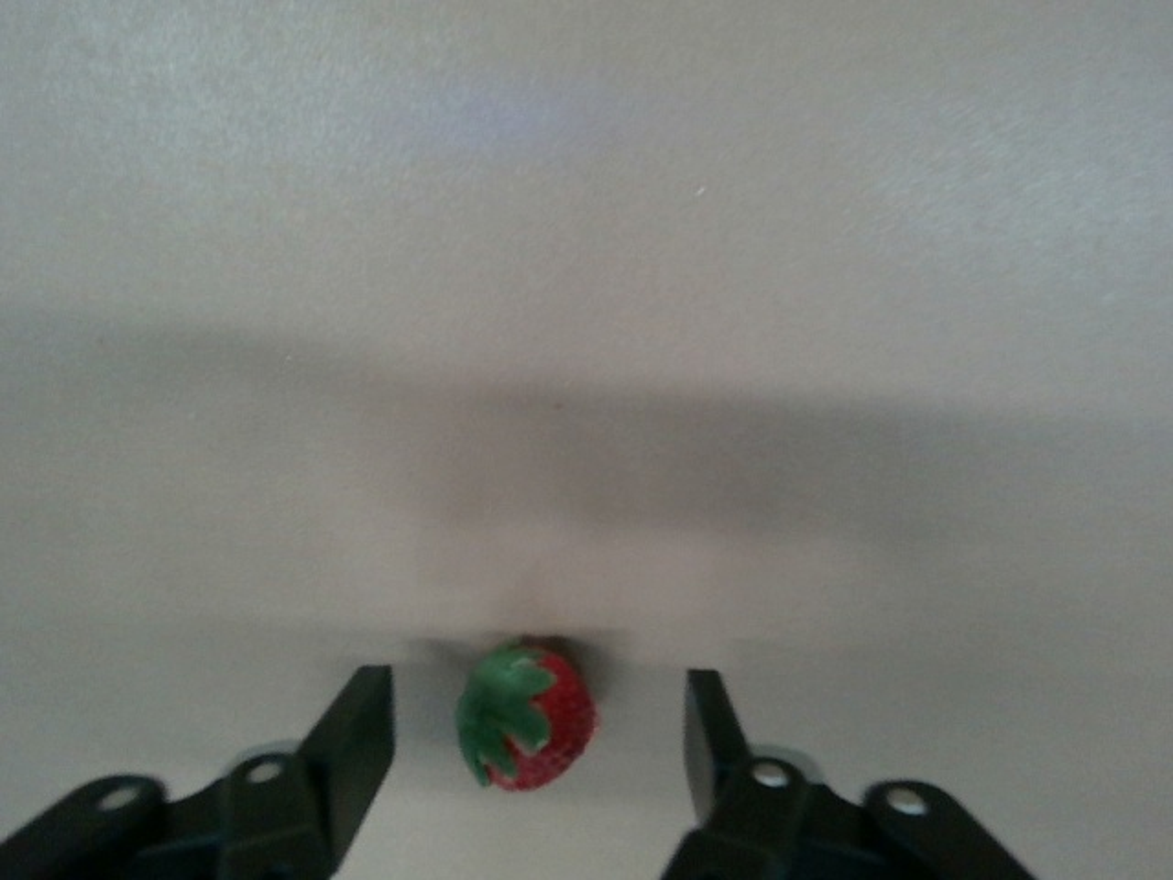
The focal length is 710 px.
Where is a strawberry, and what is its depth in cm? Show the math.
Pixel: (526, 719)
Edge pixels: (464, 754), (580, 677)
Size in pixels = sqrt((580 - 464)**2 + (754 - 677)**2) = 139 px
Actual size ~ 3.0 cm
Distance from the camera = focal length * actual size / size in pixels = 710 * 3.0 / 139 = 15.3 cm
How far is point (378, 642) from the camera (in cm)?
17.2
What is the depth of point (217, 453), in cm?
15.9
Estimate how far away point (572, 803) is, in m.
0.187
